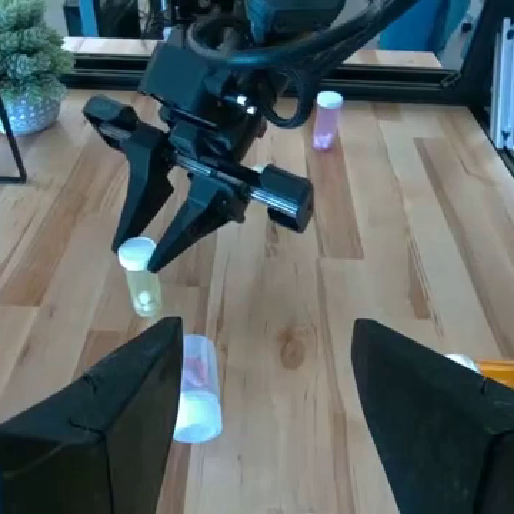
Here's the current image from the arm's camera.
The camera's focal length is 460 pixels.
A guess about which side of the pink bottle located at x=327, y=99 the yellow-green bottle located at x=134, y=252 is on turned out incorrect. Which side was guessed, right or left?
right
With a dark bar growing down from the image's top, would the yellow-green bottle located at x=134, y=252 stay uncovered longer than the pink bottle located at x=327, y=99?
yes
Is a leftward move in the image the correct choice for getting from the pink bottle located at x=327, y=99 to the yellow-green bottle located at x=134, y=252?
yes
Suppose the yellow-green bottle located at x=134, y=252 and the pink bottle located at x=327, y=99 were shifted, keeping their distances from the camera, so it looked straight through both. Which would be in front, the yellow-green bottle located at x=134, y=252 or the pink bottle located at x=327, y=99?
the yellow-green bottle
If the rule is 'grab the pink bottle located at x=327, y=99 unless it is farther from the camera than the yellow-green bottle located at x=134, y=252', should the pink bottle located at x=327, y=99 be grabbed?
no
